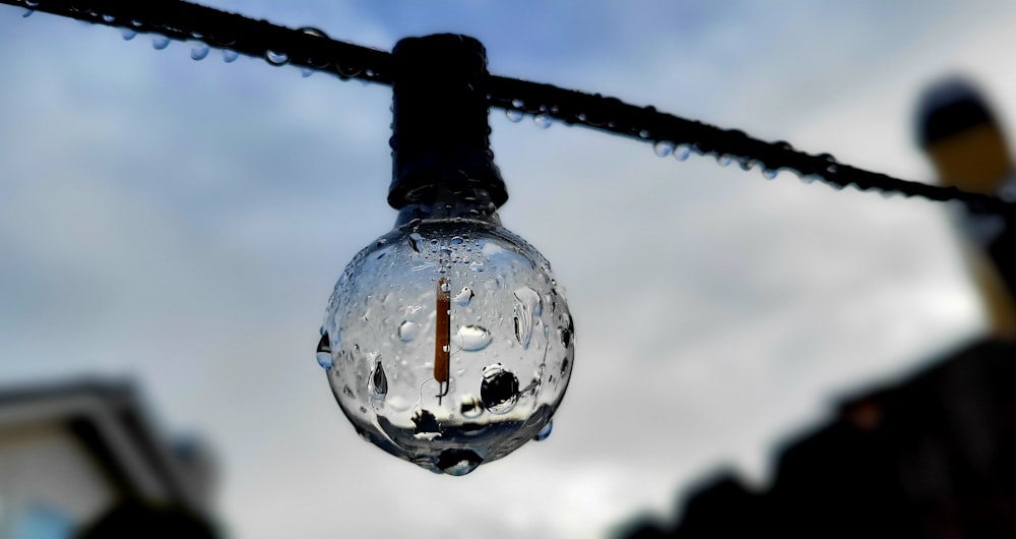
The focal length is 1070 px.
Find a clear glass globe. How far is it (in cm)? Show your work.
Location: (448, 343)
Endpoints: (379, 239), (517, 446)
Span in pixels = √((517 - 379)² + (446 - 239)²) = 249 px
True span ≈ 4.0 cm
Depth = focal length × true span / span in pixels = 1070 × 4.0 / 249 = 17.2 cm
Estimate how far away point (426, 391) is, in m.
0.17
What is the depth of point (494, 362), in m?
0.17
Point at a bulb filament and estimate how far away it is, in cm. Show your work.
Location: (442, 338)
Endpoints: (439, 404), (443, 278)
Span in pixels = √((443 - 439)² + (404 - 278)²) = 126 px
True span ≈ 2.0 cm
Depth = focal length × true span / span in pixels = 1070 × 2.0 / 126 = 17.0 cm
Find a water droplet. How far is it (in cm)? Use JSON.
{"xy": [525, 313], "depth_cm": 17.2}
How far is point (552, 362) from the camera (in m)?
0.17
